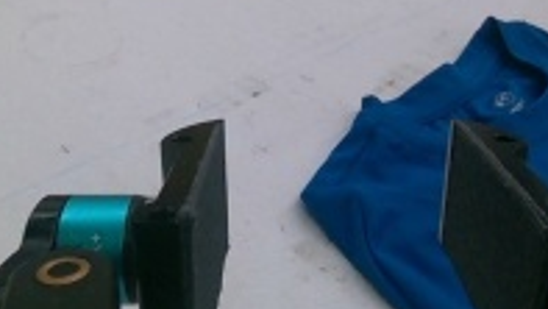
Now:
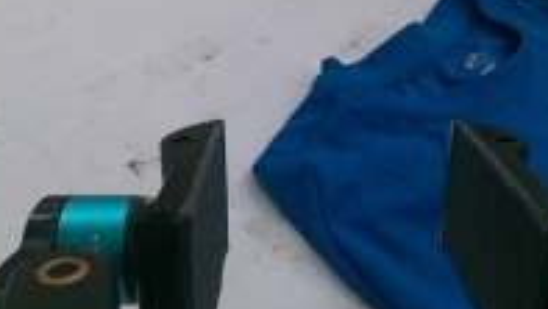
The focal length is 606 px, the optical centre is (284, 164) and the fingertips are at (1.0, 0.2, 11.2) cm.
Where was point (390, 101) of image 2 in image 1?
[425, 136]
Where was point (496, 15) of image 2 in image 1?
[524, 56]
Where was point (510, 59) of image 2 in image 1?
[538, 99]
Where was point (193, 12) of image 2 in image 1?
[241, 51]
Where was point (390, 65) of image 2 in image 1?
[425, 103]
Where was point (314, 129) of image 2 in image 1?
[356, 161]
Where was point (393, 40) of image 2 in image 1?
[427, 79]
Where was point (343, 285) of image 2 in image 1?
[386, 304]
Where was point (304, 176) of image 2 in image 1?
[349, 204]
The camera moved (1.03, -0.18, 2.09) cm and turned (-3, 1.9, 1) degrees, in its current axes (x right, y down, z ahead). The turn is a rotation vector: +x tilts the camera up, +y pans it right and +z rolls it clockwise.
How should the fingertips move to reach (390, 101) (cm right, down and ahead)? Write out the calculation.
Match in image 1: (425, 136)
Lens distortion: small
With the camera's turn undone = (425, 136) rotated by (3, -1.9, -1) degrees = (404, 102)
Parallax in x = 404 - 390 = 14 px
Pixels from centre = 404 - 284 = 120 px
Depth = (focal length * move right - pixels from centre * move ahead) / parallax = (606 * 1.03 - 120 * 2.09) / 14 = (624.18 - 250.8) / 14 = 373.38 / 14 = 26.7 cm
Right of the camera = (x - centre x) * depth / focal length = (390 - 284) * 26.7 / 606 = 4.7 cm
Down from the camera = (y - centre y) * depth / focal length = (101 - 164) * 26.7 / 606 = -2.8 cm
From the fingertips = (right, down, depth) - fingertips = (4.7, -2.8, 26.7) - (1.0, 0.2, 11.2) = (3.7, -3.0, 15.5) cm
Between the fingers? no
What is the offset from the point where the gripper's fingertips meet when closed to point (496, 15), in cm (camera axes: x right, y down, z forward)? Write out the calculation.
Match in image 1: (524, 56)
Lens distortion: small
With the camera's turn undone = (524, 56) rotated by (3, -1.9, -1) degrees = (501, 20)
Parallax in x = 501 - 496 = 5 px, too small to triangulate
Depth by eye ≈ 32.9 cm
Right of the camera = (x - centre x) * depth / focal length = (496 - 284) * 32.9 / 606 = 11.5 cm
Down from the camera = (y - centre y) * depth / focal length = (15 - 164) * 32.9 / 606 = -8.1 cm
From the fingertips = (right, down, depth) - fingertips = (11.5, -8.1, 32.9) - (1.0, 0.2, 11.2) = (10.5, -8.3, 21.7) cm
Between the fingers? no
